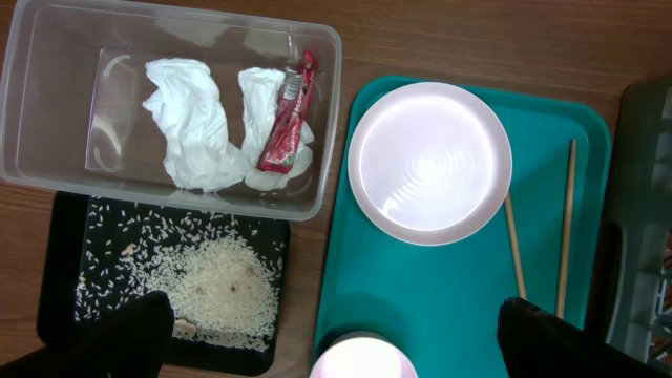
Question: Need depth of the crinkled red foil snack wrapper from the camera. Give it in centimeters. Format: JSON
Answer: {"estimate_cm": 36.7}

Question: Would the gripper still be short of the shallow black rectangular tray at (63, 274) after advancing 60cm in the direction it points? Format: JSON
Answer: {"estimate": false}

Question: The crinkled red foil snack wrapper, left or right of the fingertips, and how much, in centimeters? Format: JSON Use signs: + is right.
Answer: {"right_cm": -5.5}

